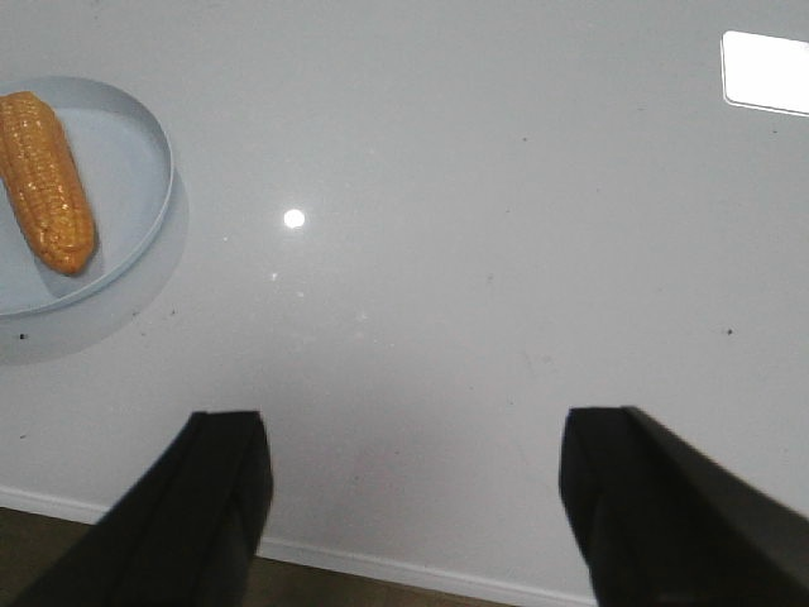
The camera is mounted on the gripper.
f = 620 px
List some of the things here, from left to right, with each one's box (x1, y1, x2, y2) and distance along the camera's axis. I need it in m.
yellow corn cob: [0, 91, 95, 274]; 0.381 m
light blue plate: [0, 76, 174, 319]; 0.433 m
white rectangular card: [722, 32, 809, 115]; 0.483 m

